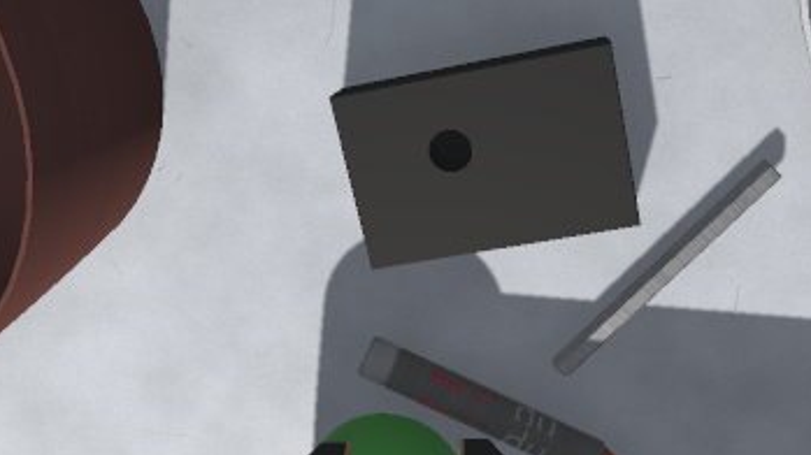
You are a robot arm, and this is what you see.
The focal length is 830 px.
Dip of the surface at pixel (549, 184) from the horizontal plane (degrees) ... 0
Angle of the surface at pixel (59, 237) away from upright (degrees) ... 4
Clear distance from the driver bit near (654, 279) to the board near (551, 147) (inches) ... 0.6
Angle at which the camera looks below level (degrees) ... 70
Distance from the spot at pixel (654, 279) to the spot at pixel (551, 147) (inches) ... 2.0
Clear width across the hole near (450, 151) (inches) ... 0.4
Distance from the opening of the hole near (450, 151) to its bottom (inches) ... 0.5
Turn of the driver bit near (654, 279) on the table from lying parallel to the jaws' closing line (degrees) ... 47
